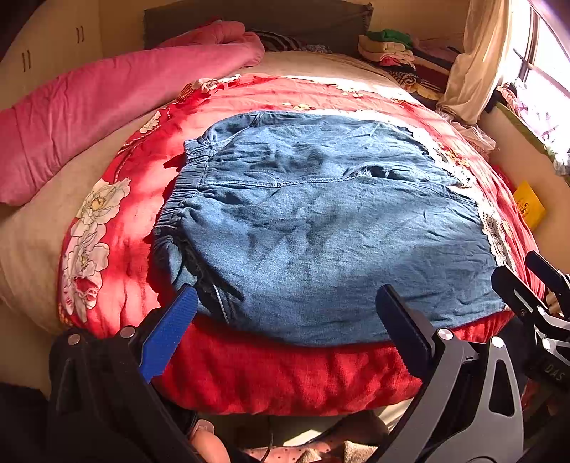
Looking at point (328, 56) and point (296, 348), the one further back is point (328, 56).
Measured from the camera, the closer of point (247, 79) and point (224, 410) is point (224, 410).
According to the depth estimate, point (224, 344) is 16.2cm from the camera.
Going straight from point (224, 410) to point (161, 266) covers 15.3cm.
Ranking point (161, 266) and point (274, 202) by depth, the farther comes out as point (274, 202).
